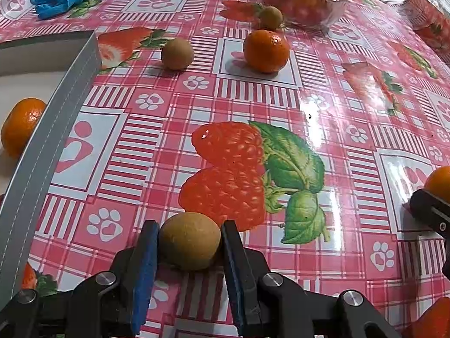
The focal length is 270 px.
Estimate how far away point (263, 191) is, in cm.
14.3
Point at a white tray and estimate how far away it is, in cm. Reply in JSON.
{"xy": [67, 106], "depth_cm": 15.8}
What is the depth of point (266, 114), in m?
0.179
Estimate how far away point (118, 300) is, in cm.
7.1
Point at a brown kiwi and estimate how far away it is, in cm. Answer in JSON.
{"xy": [190, 246], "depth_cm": 10.4}
